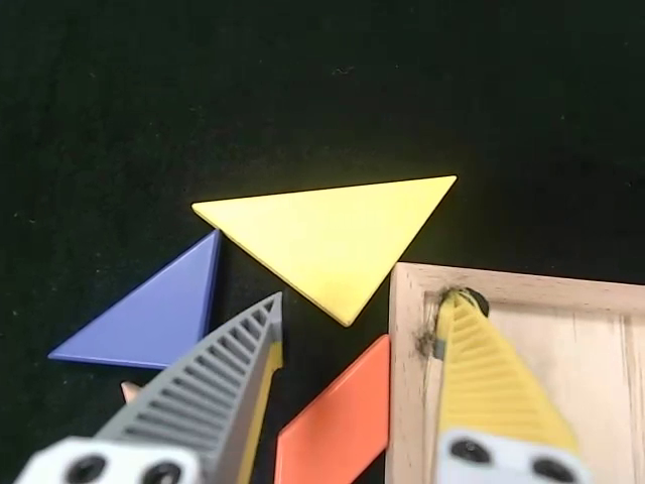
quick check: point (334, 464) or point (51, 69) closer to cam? Point (334, 464).
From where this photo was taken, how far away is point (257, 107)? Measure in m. 0.176 m.
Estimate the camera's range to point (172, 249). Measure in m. 0.159 m.
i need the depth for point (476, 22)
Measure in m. 0.191 m.
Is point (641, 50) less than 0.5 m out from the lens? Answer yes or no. Yes.
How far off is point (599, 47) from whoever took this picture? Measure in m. 0.191 m.
